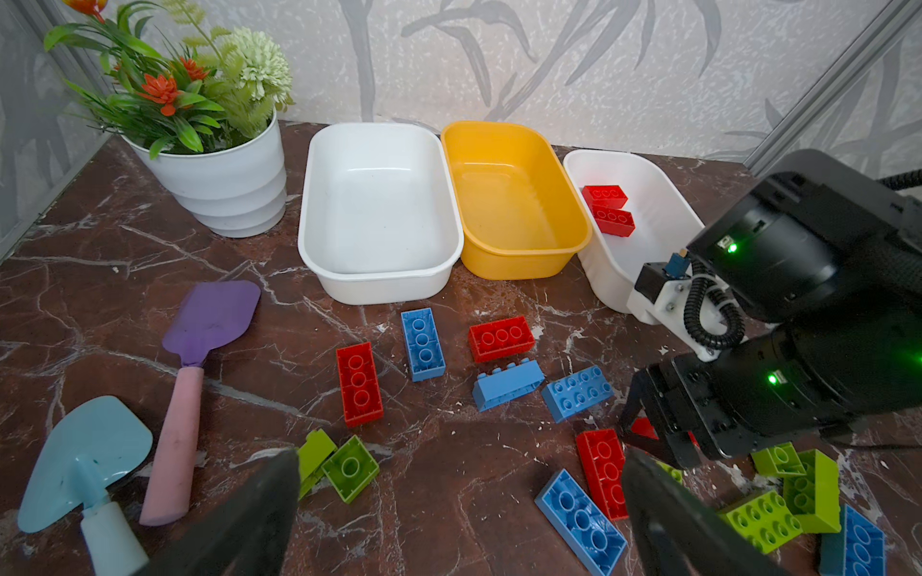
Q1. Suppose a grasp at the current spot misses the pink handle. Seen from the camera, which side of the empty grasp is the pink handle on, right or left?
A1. left

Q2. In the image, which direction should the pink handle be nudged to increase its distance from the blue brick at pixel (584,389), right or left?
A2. left

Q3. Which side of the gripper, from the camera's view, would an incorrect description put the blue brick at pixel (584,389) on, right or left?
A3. left

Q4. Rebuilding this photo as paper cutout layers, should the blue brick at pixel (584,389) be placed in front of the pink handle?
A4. no

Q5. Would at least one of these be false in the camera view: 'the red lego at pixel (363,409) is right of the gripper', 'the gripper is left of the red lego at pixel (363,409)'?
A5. yes

